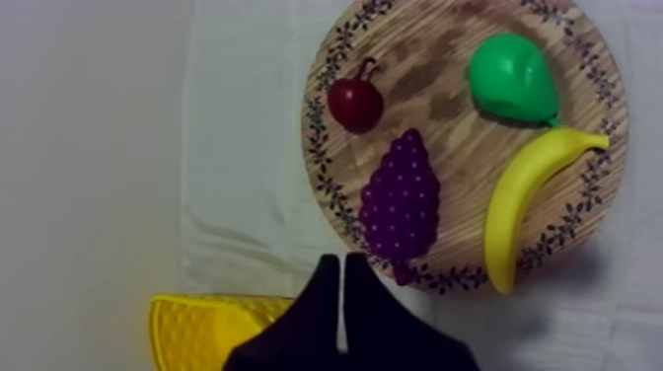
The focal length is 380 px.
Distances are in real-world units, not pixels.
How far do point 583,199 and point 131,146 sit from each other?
1.777 ft

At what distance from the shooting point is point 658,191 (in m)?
0.244

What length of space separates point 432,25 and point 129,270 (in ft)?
1.661

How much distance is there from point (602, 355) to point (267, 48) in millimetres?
511

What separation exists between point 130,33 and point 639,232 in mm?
644

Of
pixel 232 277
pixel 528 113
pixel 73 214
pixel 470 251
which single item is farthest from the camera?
pixel 232 277

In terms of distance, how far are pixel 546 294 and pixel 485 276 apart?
0.063 metres

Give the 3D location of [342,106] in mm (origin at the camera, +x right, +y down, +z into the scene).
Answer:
(11, -77, 352)

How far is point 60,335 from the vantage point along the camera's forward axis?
39.5 cm

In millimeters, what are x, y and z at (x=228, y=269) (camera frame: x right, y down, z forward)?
(-142, 112, 508)

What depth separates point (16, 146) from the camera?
0.339 m

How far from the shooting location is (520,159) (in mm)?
282

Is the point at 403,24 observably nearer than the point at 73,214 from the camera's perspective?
Yes

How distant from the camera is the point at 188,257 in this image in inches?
21.78

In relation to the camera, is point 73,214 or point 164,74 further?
point 164,74

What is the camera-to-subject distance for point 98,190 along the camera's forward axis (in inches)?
17.49

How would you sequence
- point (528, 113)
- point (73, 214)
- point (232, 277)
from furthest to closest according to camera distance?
point (232, 277)
point (73, 214)
point (528, 113)

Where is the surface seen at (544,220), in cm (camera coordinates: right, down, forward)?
(18.6, 2.8, 29.7)

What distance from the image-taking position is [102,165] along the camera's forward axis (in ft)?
1.462

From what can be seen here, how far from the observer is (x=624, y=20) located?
0.246m

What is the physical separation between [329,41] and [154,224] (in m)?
0.362

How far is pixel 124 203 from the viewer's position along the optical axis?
48.1cm

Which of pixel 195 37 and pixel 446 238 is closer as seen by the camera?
pixel 446 238
